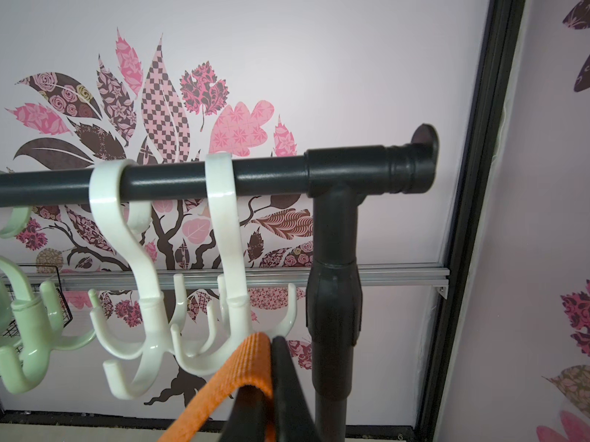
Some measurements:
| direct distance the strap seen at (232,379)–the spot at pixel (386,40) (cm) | 49.1 |
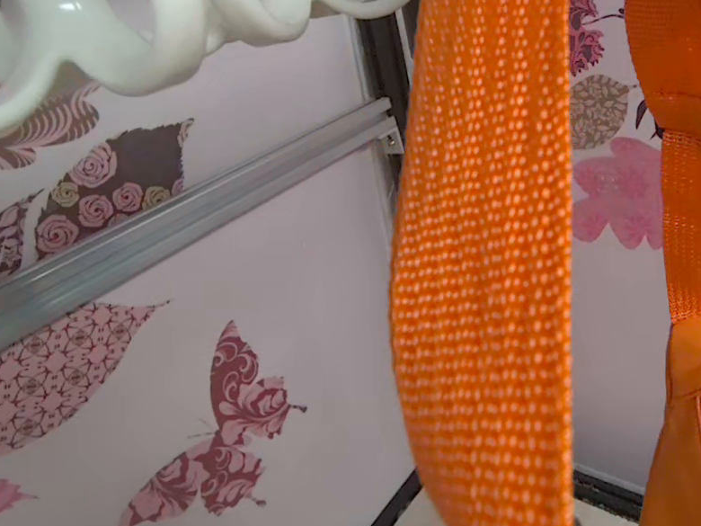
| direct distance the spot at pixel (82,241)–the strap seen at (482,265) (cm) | 47.0 |
